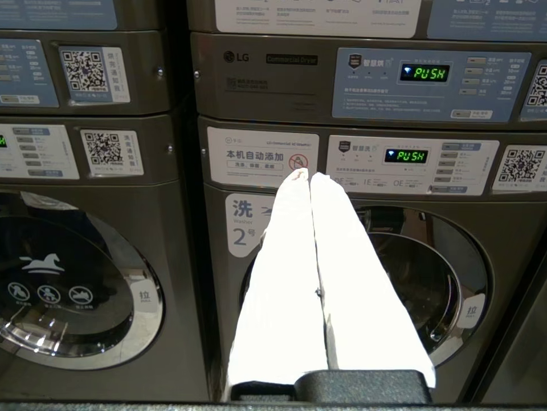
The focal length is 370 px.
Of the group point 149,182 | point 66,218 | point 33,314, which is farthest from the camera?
point 33,314

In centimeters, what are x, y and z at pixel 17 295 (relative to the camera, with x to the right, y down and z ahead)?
(-60.3, 21.2, 87.8)

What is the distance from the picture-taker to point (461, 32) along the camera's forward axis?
517 millimetres

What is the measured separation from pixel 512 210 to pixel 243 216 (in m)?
0.49

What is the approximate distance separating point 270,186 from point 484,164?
36.3cm

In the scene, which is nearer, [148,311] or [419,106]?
[419,106]

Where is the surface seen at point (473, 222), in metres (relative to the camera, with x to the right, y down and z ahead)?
(0.372, 0.032, 0.692)

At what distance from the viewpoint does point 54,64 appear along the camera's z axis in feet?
1.89

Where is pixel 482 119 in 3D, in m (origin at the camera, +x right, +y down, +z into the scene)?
(0.327, -0.135, 0.582)

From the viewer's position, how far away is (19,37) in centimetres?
55.6

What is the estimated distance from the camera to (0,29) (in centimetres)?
55.0

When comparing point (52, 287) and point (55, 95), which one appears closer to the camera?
point (55, 95)

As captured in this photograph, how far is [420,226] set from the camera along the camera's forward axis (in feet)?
2.32

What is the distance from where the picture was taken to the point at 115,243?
2.545 ft

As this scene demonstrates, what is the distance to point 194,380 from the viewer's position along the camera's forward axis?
1.03 m

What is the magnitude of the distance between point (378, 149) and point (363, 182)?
64 millimetres

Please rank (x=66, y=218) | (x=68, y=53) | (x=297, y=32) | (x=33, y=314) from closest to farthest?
(x=297, y=32) < (x=68, y=53) < (x=66, y=218) < (x=33, y=314)

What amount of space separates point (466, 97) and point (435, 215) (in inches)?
8.62

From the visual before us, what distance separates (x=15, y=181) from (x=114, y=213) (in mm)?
183

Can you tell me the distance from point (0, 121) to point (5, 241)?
297mm

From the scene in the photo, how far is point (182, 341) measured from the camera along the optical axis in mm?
936

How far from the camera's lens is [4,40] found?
558mm

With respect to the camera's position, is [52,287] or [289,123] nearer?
[289,123]
